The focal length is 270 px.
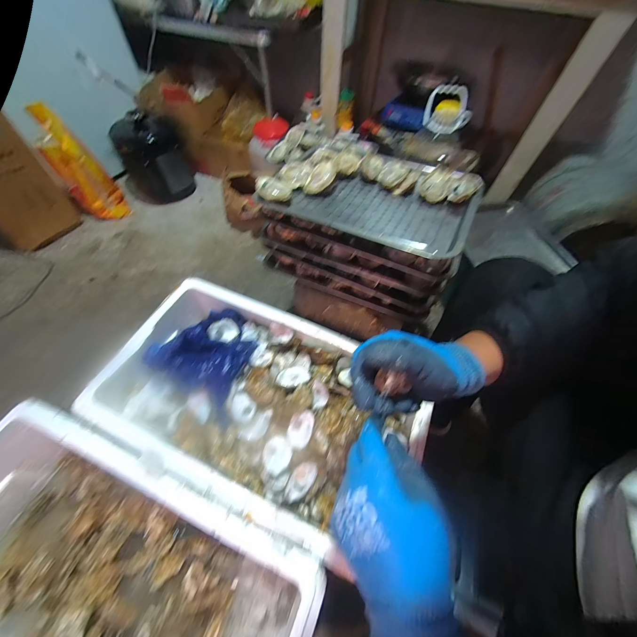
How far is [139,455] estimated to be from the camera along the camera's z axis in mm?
513

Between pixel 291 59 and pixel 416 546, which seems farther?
pixel 291 59

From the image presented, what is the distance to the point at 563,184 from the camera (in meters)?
1.021

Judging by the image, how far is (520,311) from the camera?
307 mm

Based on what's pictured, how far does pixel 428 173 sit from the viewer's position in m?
0.571

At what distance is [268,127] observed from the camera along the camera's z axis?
113.5 cm

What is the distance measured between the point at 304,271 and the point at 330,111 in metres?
1.032

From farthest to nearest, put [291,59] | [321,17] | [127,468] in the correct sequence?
1. [291,59]
2. [321,17]
3. [127,468]

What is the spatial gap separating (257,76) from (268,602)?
69.95 inches

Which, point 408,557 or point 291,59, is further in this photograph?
point 291,59

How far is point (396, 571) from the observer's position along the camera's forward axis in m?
0.196

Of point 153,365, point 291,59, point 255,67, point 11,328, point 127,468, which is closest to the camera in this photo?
point 127,468

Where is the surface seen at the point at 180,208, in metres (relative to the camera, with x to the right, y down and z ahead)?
(-0.696, -0.558, 1.354)

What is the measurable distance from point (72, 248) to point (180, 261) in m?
0.416

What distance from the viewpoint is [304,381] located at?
1.976 ft

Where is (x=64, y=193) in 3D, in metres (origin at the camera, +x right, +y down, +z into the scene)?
(-1.076, -0.529, 1.133)

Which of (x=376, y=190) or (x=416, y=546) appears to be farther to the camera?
(x=376, y=190)

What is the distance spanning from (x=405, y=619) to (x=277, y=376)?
45.5 cm

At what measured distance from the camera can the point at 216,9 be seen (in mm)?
1087

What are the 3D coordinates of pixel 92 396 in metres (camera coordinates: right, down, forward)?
(-0.477, 0.166, 0.566)

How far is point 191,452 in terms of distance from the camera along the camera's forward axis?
536 mm

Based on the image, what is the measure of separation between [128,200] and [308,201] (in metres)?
1.226

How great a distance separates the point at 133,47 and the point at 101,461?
5.899 feet
